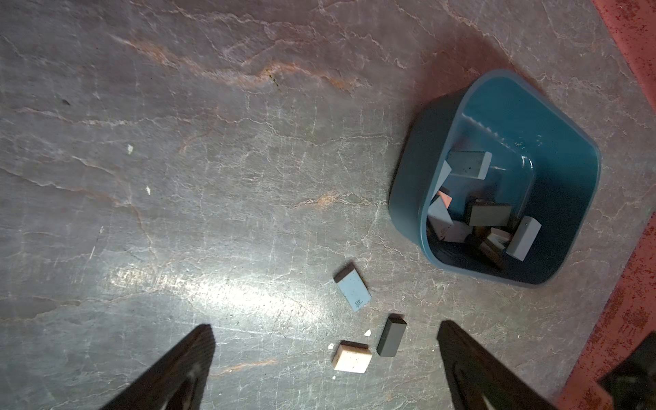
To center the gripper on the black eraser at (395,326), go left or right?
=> right
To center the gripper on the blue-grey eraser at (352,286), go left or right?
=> right
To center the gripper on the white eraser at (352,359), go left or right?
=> right
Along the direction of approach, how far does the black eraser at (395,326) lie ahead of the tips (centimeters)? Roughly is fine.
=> 13 centimeters
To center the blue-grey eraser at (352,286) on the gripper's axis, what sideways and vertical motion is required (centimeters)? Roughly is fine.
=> right: 3 centimeters and down: 10 centimeters
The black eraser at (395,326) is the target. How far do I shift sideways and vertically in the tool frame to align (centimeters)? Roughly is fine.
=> right: 9 centimeters and down: 17 centimeters
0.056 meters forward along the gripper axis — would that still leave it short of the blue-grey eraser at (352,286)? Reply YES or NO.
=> YES
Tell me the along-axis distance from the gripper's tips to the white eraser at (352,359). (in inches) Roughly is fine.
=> 4 inches
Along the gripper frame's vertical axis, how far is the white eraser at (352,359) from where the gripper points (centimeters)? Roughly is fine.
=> down: 18 centimeters
